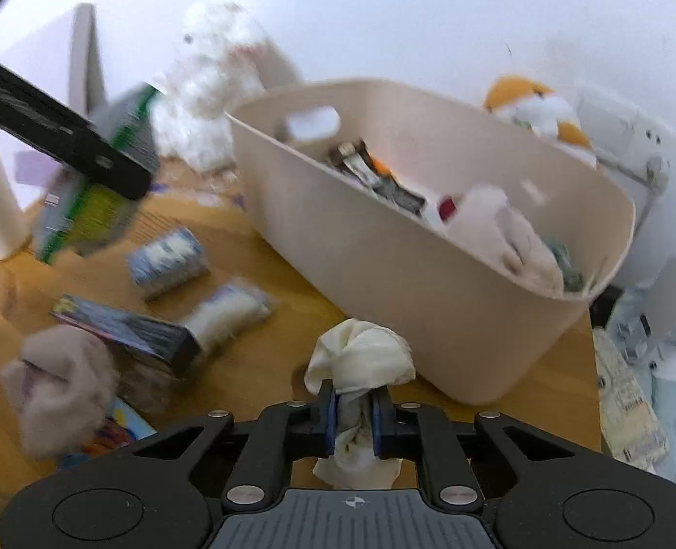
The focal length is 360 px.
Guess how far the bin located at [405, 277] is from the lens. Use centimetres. Approx. 17.1 cm.
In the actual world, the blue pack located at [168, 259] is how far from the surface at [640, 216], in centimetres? Approx. 55.4 cm.
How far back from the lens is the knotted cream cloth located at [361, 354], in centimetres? Approx. 11.1 cm.
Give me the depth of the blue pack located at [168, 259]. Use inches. Approx. 10.6 in.
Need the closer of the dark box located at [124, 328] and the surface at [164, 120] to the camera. The dark box located at [124, 328].
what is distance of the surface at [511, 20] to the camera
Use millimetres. Approx. 292 mm.
